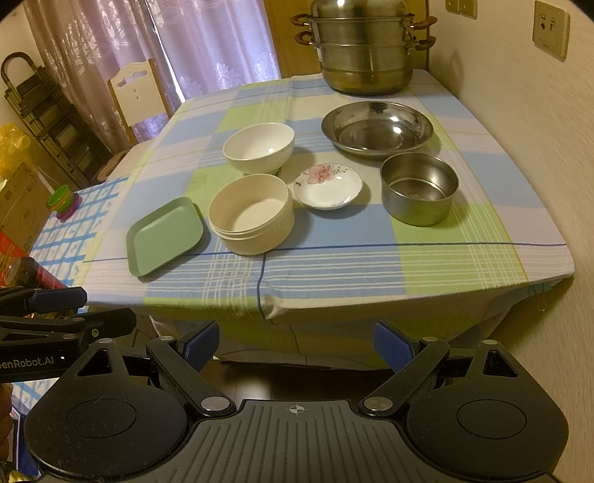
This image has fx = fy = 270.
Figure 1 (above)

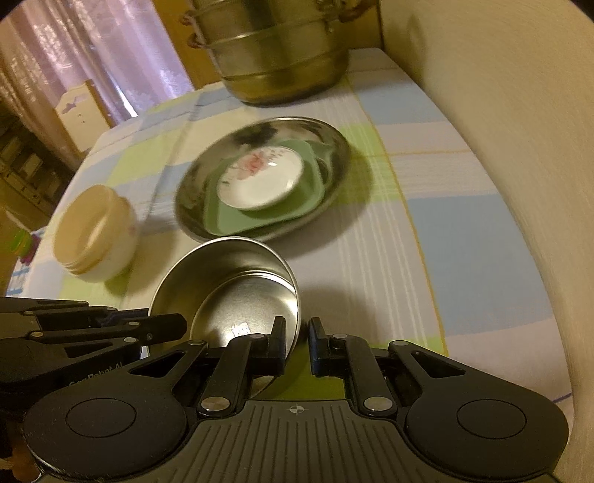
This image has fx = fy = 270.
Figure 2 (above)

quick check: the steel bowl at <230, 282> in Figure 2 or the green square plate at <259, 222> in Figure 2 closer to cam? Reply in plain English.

The steel bowl, it seems.

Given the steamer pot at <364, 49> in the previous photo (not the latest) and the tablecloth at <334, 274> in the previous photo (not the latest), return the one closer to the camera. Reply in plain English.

The tablecloth is the nearer one.

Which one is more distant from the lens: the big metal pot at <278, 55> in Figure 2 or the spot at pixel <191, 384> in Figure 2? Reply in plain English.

The big metal pot at <278, 55> in Figure 2, I'd say.

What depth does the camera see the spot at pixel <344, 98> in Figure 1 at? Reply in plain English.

Roughly 62.5 centimetres.

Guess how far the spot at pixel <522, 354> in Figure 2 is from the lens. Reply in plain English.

Depth: 16.3 centimetres.

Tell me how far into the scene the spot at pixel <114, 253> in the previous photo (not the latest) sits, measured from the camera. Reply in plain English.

Roughly 43.2 centimetres from the viewpoint.

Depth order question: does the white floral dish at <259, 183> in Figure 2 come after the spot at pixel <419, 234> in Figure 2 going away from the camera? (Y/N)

Y

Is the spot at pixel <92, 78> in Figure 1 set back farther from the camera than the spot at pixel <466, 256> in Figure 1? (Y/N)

Y

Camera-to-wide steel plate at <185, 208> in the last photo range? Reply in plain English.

The wide steel plate at <185, 208> in the last photo sits about 31.1 centimetres away.

